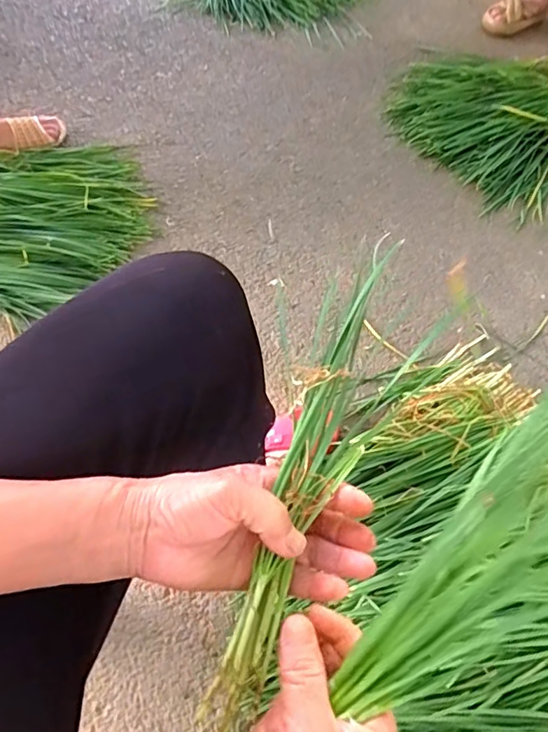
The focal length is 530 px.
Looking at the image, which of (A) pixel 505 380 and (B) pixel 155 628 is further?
(A) pixel 505 380

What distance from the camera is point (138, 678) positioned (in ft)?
2.295

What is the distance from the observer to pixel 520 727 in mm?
593

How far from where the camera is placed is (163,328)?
1.191 feet

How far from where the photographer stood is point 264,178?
1298 mm

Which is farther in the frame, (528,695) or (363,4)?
(363,4)

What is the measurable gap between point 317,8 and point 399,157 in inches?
36.71

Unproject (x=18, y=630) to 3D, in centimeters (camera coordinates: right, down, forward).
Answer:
(-14.2, 14.7, 31.2)

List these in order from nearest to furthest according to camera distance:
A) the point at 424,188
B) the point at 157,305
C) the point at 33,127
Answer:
the point at 157,305 < the point at 424,188 < the point at 33,127

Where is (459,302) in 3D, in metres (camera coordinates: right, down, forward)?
(0.364, -0.127, 1.029)

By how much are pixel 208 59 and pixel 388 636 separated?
2086mm

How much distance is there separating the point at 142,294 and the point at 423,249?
87.6cm

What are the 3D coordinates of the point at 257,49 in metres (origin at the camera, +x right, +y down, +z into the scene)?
(-0.061, -1.143, 1.857)

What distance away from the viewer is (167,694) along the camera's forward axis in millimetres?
692

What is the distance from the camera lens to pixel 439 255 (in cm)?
110.4

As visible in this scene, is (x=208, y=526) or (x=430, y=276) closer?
(x=208, y=526)

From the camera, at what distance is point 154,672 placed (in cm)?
70.3

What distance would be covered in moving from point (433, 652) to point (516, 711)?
10.1 cm

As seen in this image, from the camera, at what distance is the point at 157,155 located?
4.780 feet

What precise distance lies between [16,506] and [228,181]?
1.131 metres

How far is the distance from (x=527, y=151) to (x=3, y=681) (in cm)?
137.0

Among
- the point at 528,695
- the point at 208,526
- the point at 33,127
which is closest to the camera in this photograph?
the point at 208,526

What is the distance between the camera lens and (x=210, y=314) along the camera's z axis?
14.88 inches
